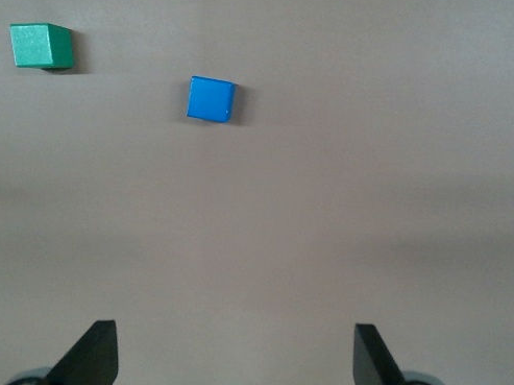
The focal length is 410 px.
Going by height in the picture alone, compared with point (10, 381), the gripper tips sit higher.
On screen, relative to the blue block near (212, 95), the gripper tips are lower.
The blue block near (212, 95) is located 36.3 centimeters from the end effector's fingertips.
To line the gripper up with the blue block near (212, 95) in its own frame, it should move 5.1 centimeters left and 13.0 centimeters up.
